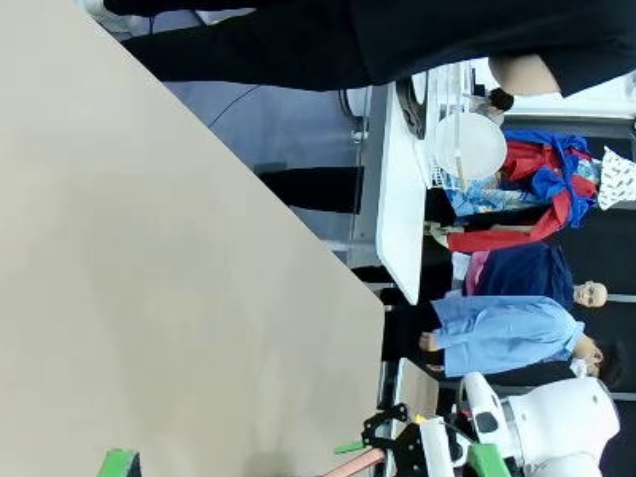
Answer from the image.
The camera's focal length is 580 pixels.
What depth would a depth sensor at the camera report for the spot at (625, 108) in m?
4.18 meters
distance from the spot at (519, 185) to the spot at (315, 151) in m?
1.44 meters
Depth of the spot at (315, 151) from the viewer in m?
3.28 meters
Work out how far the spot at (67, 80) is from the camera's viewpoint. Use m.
0.38 meters
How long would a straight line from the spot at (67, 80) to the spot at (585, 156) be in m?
2.05 meters
